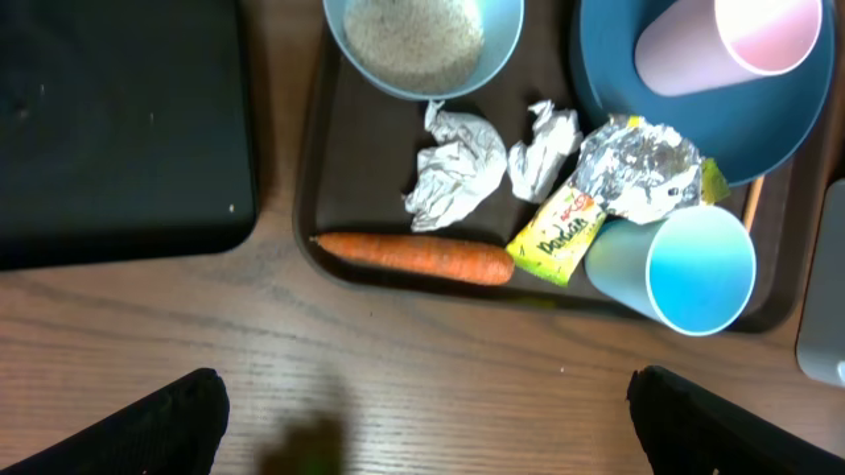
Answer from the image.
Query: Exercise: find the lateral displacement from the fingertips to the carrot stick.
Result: Left: 0.6 cm
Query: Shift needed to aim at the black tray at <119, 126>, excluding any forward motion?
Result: Left: 18.7 cm; up: 2.0 cm
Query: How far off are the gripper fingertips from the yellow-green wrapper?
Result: 22.5 cm
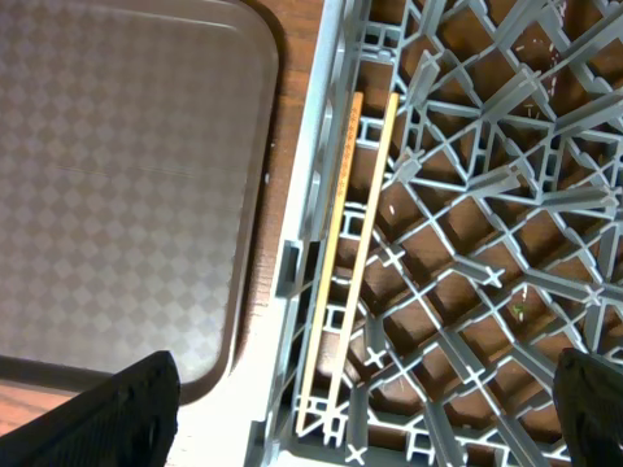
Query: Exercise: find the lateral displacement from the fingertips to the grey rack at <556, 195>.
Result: Right: 12.9 cm
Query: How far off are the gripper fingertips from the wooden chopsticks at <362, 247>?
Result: 19.8 cm
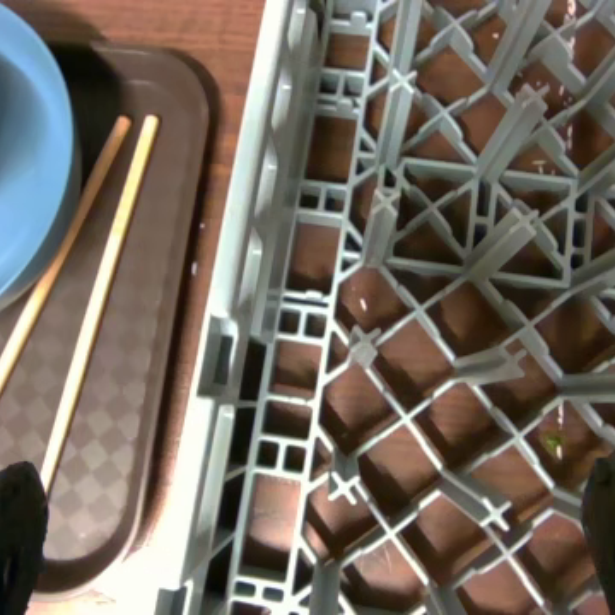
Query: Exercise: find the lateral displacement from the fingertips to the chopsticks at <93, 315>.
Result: Left: 11.6 cm
